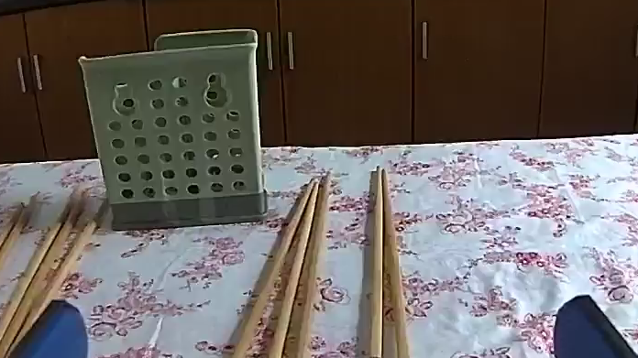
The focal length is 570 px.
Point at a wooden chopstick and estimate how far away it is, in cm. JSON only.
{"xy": [241, 343], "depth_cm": 29.8}
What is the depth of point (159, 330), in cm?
31.1
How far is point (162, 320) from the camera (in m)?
0.320
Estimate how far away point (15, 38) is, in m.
1.464
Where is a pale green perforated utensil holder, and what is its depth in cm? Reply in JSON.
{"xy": [175, 112], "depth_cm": 40.0}
